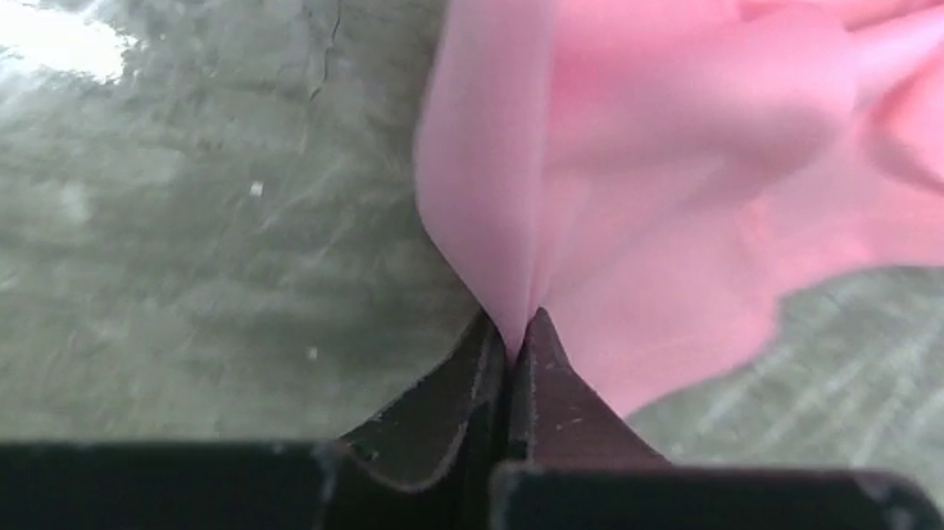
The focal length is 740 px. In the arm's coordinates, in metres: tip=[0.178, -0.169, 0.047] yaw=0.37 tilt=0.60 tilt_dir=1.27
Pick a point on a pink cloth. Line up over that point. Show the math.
Pink cloth: pixel (788, 31)
Where the gripper would land: (478, 264)
Offset right in the picture ≈ 0.072 m
Offset up in the picture ≈ 0.050 m
Picture right, in the arm's axes = (cos(yaw), sin(yaw)) = (cos(0.37), sin(0.37)) = (0.932, 0.362)
Picture up, in the arm's axes = (-sin(yaw), cos(yaw)) = (-0.362, 0.932)
Move = offset right * picture right + offset up * picture up = 0.072 * (0.932, 0.362) + 0.050 * (-0.362, 0.932) = (0.049, 0.073) m
Goal = tip + move = (0.178, -0.169) + (0.049, 0.073) = (0.227, -0.096) m
Length of the move = sqrt(0.049^2 + 0.073^2) = 0.088 m
Lined up before moving (within 0.02 m)? 0.088 >= 0.02, so no
